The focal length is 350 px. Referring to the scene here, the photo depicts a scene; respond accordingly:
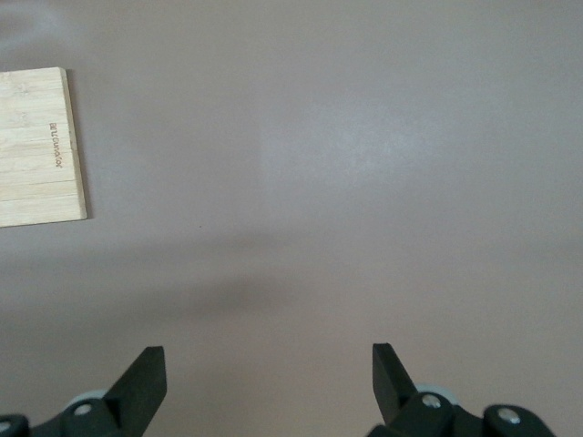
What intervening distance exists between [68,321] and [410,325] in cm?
57.7

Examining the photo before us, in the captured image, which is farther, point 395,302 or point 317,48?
point 395,302

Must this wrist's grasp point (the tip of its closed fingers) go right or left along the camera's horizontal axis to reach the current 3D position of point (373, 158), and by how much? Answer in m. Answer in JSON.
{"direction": "right", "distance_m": 0.138}

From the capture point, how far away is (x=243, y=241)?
0.576 metres

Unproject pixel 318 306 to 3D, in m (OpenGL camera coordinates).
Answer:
(0.041, -0.143, -0.584)

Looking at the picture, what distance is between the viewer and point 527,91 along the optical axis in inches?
21.42

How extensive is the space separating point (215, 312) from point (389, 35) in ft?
1.715

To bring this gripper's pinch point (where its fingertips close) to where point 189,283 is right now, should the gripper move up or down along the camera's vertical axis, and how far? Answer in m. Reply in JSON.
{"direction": "down", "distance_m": 0.046}

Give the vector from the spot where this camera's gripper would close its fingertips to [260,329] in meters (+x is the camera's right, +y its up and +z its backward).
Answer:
(-0.044, -0.123, -0.426)

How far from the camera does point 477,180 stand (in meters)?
0.559

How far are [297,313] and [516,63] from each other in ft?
1.724

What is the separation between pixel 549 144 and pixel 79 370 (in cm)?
86.3

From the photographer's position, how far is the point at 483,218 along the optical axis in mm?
564

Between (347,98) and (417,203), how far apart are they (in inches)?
7.88

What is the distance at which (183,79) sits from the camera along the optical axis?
0.554 m

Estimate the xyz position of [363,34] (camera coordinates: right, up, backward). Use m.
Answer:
(0.108, 0.287, -0.541)

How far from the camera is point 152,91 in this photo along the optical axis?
55.6 centimetres

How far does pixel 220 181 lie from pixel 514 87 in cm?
48.3

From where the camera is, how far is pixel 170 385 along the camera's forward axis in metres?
0.601

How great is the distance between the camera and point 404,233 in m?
0.569

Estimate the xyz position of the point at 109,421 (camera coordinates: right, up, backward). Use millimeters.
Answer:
(-52, -57, -99)

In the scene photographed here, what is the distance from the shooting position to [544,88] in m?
0.543

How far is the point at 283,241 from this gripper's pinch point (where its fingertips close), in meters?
0.412

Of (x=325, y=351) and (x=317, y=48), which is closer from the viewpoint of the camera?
(x=317, y=48)
